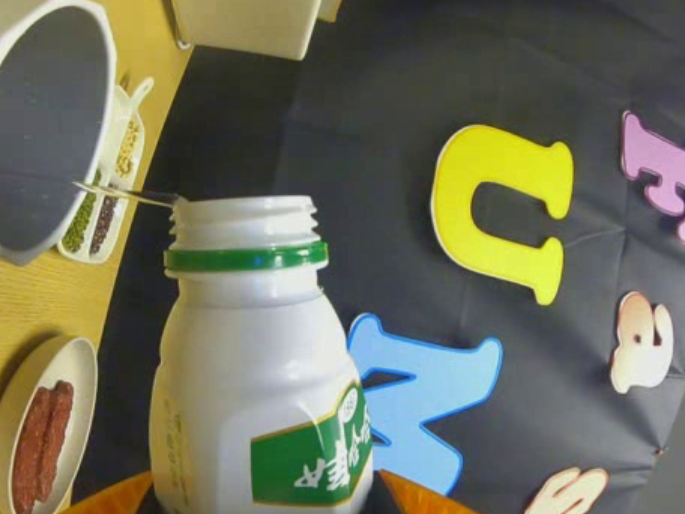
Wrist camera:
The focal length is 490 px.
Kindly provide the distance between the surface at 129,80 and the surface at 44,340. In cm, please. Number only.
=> 36.1
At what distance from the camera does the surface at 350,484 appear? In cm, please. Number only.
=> 10.4
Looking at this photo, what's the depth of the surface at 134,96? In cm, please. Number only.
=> 52.4
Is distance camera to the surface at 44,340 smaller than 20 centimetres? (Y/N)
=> N.
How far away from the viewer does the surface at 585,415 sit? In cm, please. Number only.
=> 94.9
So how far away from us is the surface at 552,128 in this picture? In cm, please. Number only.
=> 100.2
